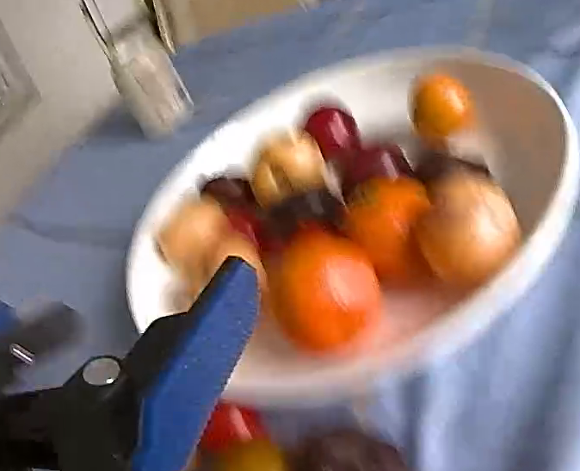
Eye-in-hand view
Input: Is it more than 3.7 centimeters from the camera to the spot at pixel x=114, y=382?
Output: Yep
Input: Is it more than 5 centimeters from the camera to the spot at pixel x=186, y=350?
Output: Yep
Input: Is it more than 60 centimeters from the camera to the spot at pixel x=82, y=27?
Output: Yep
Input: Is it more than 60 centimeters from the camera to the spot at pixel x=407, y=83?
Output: Nope
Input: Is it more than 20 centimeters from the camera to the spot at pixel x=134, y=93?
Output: Yep
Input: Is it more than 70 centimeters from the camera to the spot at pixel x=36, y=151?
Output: Yep
